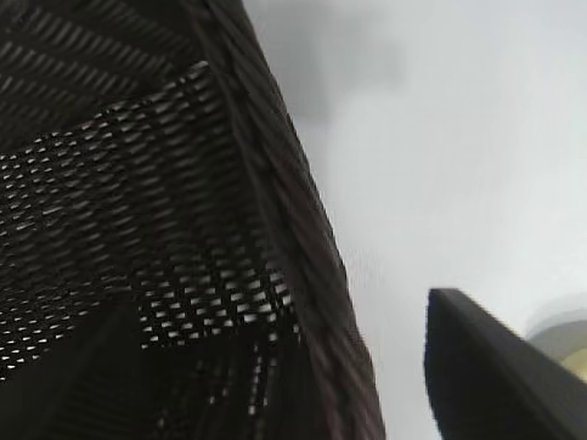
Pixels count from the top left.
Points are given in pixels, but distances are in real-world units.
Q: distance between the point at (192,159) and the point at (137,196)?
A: 3.7 cm.
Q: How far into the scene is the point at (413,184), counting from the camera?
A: 30.6 cm.
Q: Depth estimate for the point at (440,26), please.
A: 29.7 cm.
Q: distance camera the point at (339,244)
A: 31.8 cm.
